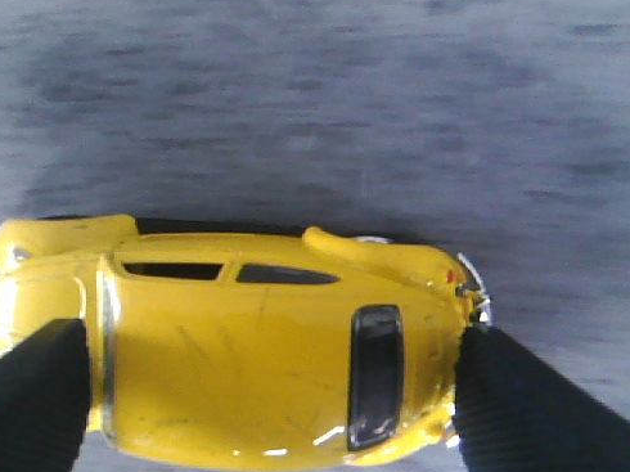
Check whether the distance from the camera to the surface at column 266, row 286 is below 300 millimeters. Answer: Yes
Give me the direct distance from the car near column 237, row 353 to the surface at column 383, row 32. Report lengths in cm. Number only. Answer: 7.3
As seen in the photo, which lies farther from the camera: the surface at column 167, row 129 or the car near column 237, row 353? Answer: surface at column 167, row 129
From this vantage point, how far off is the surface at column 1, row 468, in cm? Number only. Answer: 8.1
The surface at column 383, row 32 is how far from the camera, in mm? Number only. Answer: 134
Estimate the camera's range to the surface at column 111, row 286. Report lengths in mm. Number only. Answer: 111
